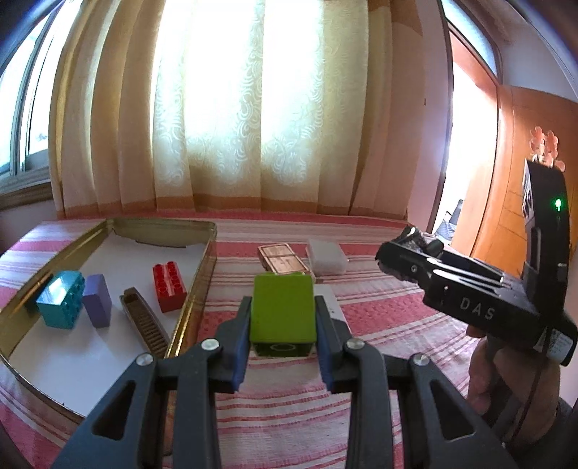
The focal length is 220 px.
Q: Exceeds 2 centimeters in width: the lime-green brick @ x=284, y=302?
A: yes
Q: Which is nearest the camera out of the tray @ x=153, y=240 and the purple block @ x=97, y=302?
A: The purple block.
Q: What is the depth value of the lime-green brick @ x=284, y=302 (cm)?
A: Somewhere near 10.8 centimeters.
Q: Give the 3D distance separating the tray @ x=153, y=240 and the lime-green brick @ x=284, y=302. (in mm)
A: roughly 287 millimeters
